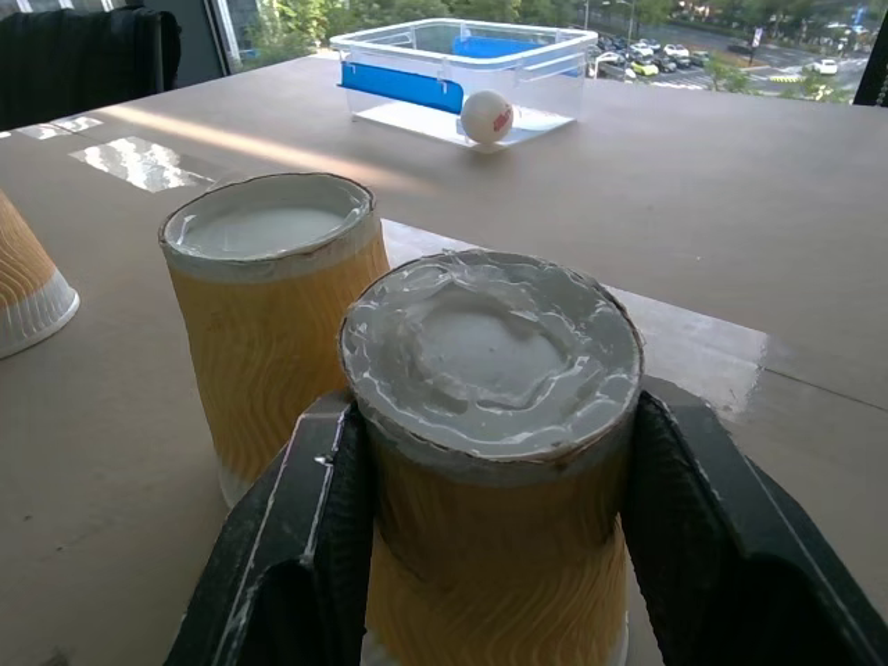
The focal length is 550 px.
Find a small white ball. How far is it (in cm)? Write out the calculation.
Position in the image: (486, 114)
Opposite edges: (487, 90), (487, 144)
Size in pixels = 144 − 90 = 54 px
Real size ≈ 3.8 cm
Distance = focal length × real size / size in pixels = 550 × 3.8 / 54 = 38.7 cm
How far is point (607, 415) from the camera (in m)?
0.07
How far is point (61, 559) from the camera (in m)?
0.16
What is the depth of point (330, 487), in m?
0.07
